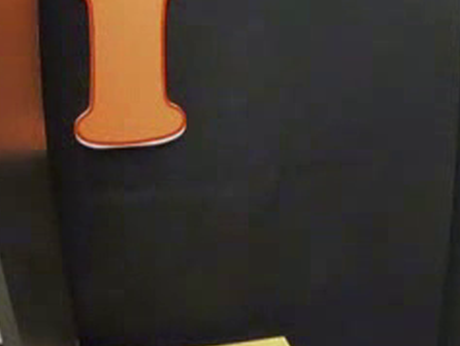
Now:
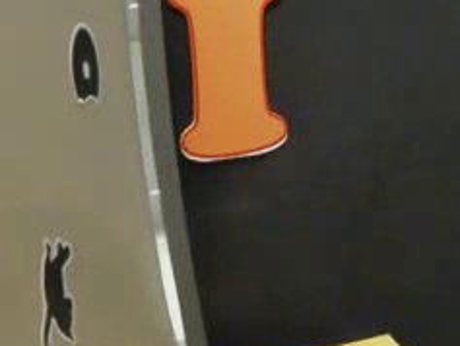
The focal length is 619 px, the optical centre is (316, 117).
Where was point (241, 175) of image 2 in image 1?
[134, 165]
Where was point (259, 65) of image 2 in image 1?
[159, 53]
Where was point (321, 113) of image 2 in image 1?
[222, 107]
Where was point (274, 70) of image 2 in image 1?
[174, 60]
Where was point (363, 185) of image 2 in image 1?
[261, 185]
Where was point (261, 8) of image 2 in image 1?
out of view
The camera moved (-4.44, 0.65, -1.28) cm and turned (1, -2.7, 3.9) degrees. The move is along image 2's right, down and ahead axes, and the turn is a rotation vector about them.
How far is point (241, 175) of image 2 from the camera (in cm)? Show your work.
Same point in image 1: (134, 165)
Lens distortion: too large to triangulate
Depth ≈ 38.3 cm
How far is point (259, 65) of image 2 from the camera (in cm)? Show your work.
Same point in image 1: (159, 53)
Lens distortion: too large to triangulate
Depth ≈ 37.4 cm
